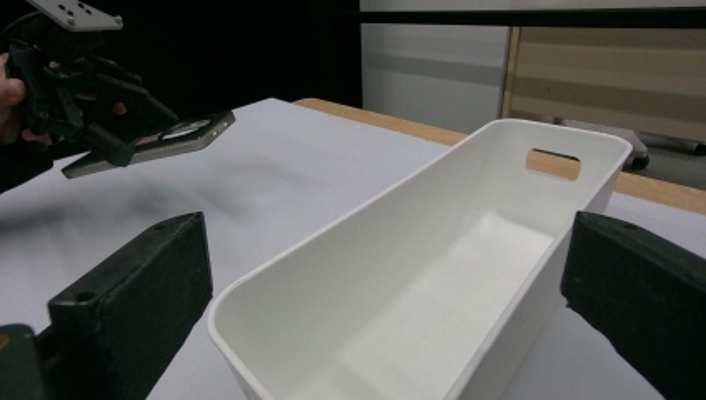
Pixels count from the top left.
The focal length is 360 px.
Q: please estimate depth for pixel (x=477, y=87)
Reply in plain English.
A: I'd say 155.5 centimeters.
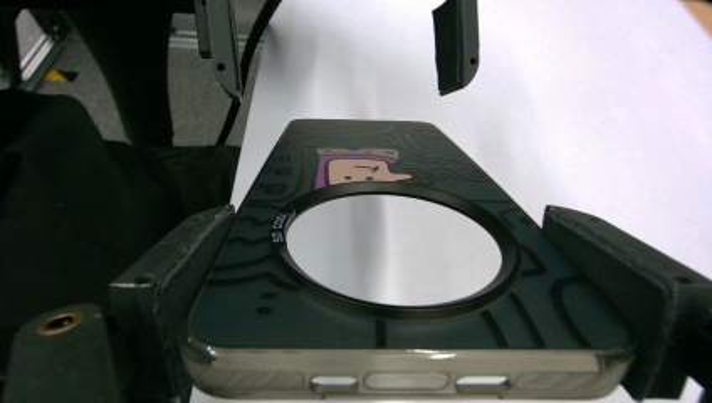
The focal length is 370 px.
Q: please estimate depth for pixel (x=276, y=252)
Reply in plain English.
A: I'd say 8.1 centimeters.
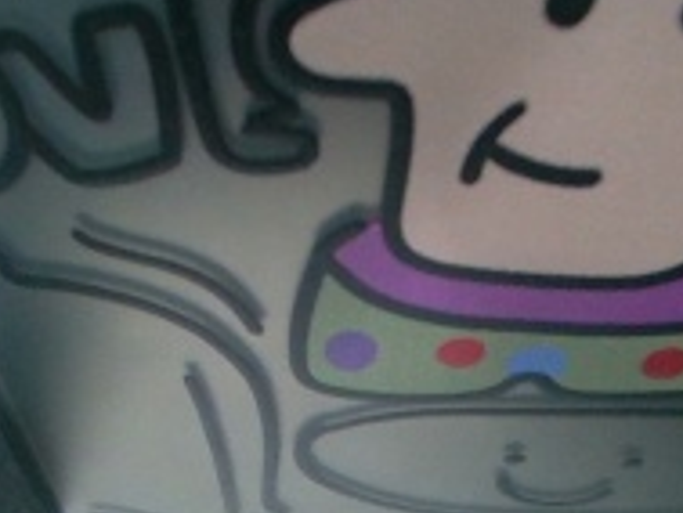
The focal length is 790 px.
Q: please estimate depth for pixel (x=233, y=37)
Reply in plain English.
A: I'd say 4.0 centimeters.
